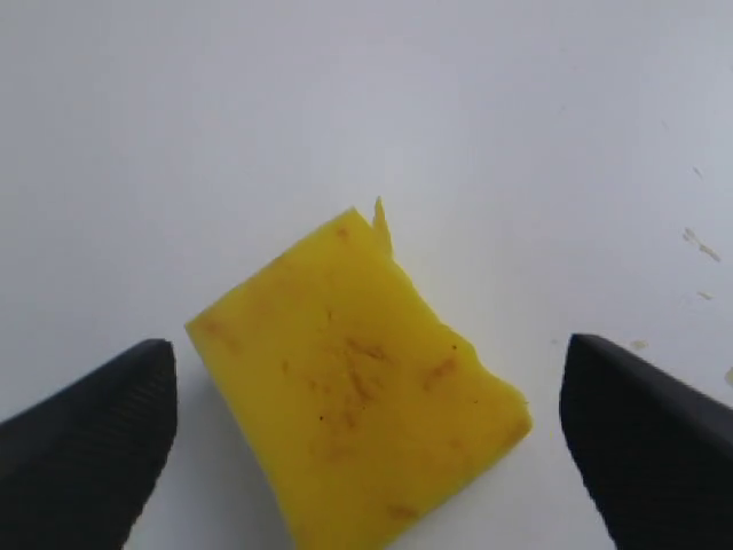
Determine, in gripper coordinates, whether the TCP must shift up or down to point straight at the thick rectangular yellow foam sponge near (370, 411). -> down
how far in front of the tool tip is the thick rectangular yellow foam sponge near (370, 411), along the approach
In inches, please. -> 3.4 inches
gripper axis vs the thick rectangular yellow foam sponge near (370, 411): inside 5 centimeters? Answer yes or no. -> no
